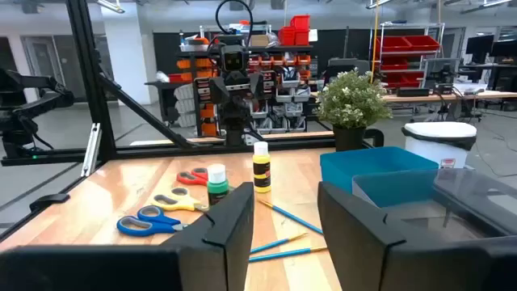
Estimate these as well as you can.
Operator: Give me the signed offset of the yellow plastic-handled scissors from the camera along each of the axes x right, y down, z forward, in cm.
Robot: -15.5, 10.0, 48.5
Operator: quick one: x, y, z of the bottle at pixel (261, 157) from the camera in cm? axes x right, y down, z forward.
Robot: 0.2, 1.8, 50.3
